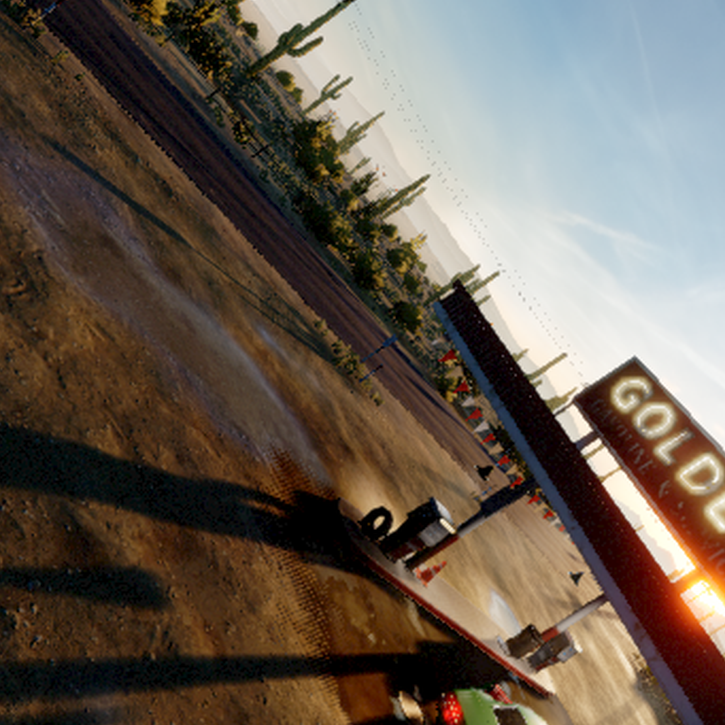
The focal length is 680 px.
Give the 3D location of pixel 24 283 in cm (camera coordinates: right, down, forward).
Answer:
(-430, -98, 1001)

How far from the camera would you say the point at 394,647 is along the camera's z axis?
40.5ft

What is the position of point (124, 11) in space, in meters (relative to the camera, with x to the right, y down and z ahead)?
(-8.34, -12.76, 27.92)

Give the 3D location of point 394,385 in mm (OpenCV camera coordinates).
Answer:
(1467, 1016, 27425)

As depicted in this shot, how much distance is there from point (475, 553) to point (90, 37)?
1887 cm

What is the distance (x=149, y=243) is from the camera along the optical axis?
14.9 meters

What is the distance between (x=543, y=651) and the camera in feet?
62.7

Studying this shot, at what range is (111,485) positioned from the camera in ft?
28.2

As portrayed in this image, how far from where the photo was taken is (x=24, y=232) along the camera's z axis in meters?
10.9

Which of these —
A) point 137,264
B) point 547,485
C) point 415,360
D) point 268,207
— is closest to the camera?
point 547,485

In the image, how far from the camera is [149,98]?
2232 cm

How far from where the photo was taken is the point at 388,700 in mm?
10783

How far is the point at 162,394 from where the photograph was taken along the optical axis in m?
11.2

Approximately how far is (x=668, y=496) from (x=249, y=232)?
15.7m

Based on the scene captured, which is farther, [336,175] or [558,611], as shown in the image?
[336,175]

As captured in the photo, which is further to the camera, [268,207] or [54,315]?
[268,207]

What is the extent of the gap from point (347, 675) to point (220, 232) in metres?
12.9

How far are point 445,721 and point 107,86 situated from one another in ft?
55.7

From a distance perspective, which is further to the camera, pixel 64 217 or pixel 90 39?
pixel 90 39

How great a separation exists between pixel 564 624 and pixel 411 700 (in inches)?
342

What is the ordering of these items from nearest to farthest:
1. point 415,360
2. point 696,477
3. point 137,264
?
point 696,477, point 137,264, point 415,360

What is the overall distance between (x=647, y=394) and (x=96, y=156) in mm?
12115

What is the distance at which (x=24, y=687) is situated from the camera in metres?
5.93
